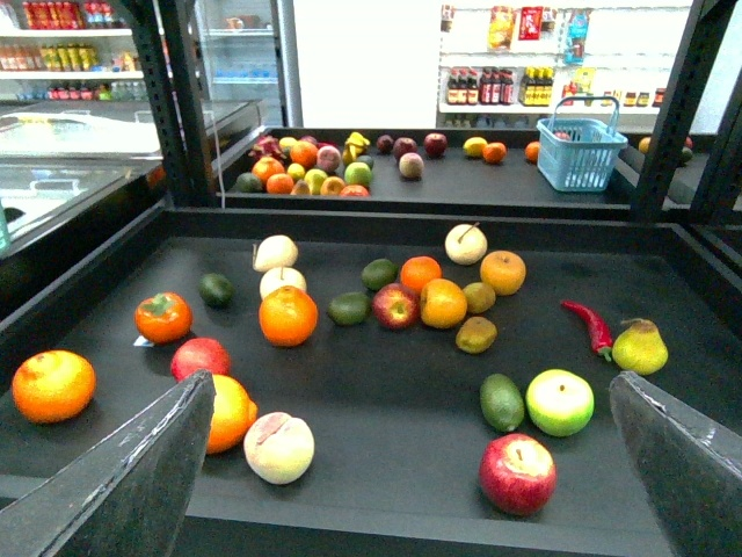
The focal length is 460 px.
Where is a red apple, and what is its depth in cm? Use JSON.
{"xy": [517, 474], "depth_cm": 47.2}
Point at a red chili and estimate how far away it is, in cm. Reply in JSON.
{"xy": [597, 330], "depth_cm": 75.9}
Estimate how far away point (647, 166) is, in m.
1.04
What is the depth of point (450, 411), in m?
0.64
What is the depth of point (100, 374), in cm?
70.4
